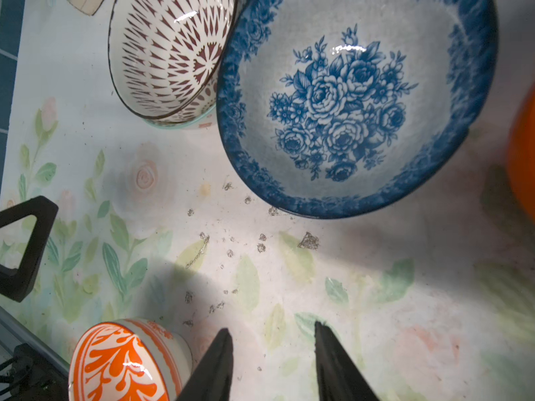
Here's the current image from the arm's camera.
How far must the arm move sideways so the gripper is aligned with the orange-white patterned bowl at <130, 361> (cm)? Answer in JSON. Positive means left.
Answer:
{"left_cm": 14}
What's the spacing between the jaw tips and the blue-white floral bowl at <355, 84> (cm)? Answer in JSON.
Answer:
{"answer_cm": 15}
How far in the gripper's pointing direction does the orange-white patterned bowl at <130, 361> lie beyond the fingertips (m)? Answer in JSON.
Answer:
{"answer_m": 0.07}
